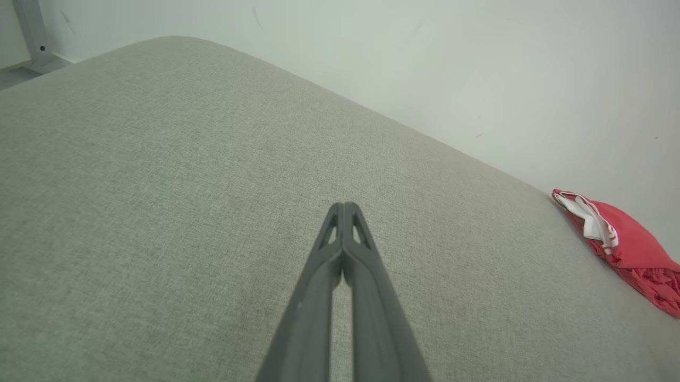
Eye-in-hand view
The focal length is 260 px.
<question>Which is farther away in this picture, the spot at pixel column 572, row 283 or the spot at pixel column 383, row 235?</question>
<answer>The spot at pixel column 572, row 283.</answer>
<question>Can you estimate how far the spot at pixel column 383, row 235 is from the spot at pixel column 572, row 283?</question>
<answer>250 millimetres.</answer>
<question>From where this photo was taken, how far away is the spot at pixel column 418, row 192?</question>
<answer>284 millimetres.</answer>
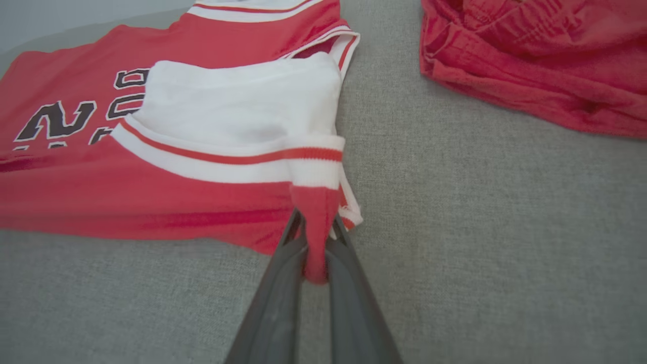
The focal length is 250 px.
<question>Which is farther away in this picture, the spot at pixel column 214, row 70 or the spot at pixel column 92, row 175?</question>
<answer>The spot at pixel column 214, row 70.</answer>
<question>Can you estimate how far the spot at pixel column 92, row 175 is from the spot at pixel column 388, row 187?</question>
<answer>177 millimetres.</answer>
<question>From where this photo was taken, how far away is the spot at pixel column 431, row 160?</question>
<answer>132 millimetres.</answer>
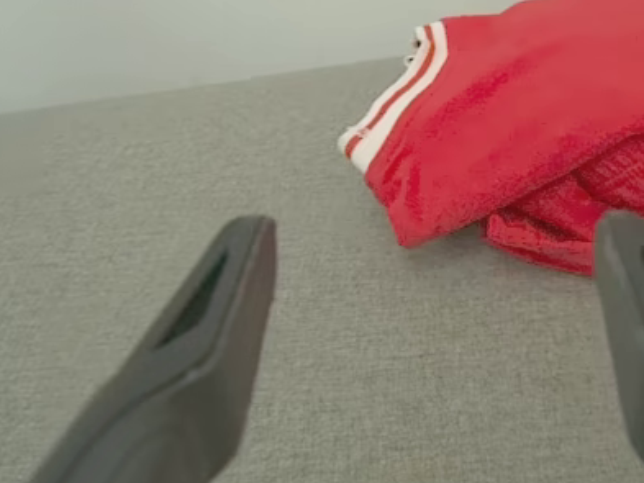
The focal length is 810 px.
<question>Which is farther away in this picture, the spot at pixel column 410, row 282 or the spot at pixel column 253, row 41?</question>
<answer>The spot at pixel column 253, row 41.</answer>
<question>Can you estimate how far the spot at pixel column 410, row 282 is from the spot at pixel column 346, row 464?</question>
<answer>72 millimetres.</answer>
<question>From where this photo was taken, how far away is the spot at pixel column 346, row 464?</question>
<answer>248 millimetres.</answer>
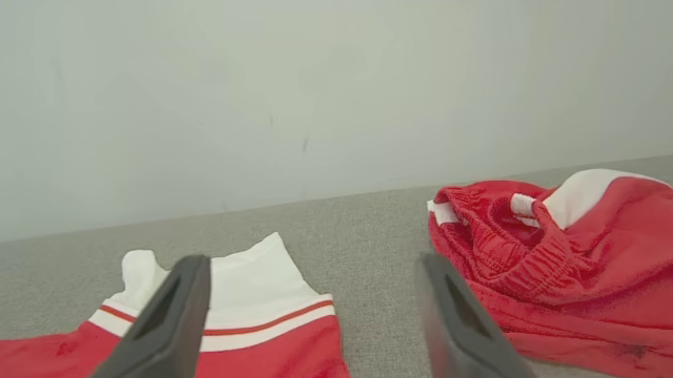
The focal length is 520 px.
<question>Which is farther away in this picture, the spot at pixel column 145, row 254 or the spot at pixel column 176, row 193?</question>
<answer>The spot at pixel column 176, row 193.</answer>
<question>Can you estimate how far the spot at pixel column 46, row 280 is from the spot at pixel column 145, row 254?</question>
<answer>114 millimetres.</answer>
<question>From where this photo was taken, how far away is the spot at pixel column 401, row 100?</question>
<answer>571 millimetres.</answer>
